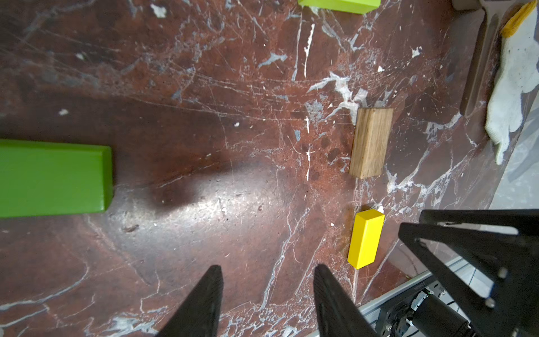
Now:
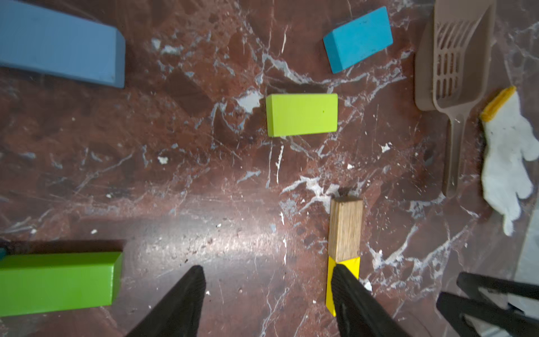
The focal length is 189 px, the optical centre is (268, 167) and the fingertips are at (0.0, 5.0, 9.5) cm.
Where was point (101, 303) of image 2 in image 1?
[90, 209]
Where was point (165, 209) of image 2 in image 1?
[167, 91]
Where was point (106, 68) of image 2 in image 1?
out of view
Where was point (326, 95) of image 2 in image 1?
out of view
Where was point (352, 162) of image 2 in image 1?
[383, 64]
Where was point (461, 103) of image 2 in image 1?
[500, 1]
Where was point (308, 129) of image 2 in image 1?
[347, 2]
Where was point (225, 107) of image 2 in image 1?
out of view
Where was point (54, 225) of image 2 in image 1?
out of view
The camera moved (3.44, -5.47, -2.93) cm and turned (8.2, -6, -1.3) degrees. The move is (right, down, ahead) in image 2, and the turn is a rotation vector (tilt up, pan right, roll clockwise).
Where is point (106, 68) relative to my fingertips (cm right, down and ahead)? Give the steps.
In image 1: out of view, so can't triangulate
Depth by eye ~ 10.8 cm
Right of the camera ~ -9.3 cm
Down from the camera ~ -5.3 cm
Offset = (right, down, depth) - fingertips = (-9.3, -5.3, 10.8) - (0.0, 5.0, 9.5) = (-9.3, -10.3, 1.3) cm
Is that point where the fingertips would close? no
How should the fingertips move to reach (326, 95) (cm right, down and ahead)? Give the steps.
In image 1: out of view, so can't triangulate
Depth by eye ~ 16.0 cm
Right of the camera ~ 4.9 cm
Down from the camera ~ -5.8 cm
Offset = (right, down, depth) - fingertips = (4.9, -5.8, 16.0) - (0.0, 5.0, 9.5) = (4.9, -10.8, 6.5) cm
Is that point where the fingertips would close? no
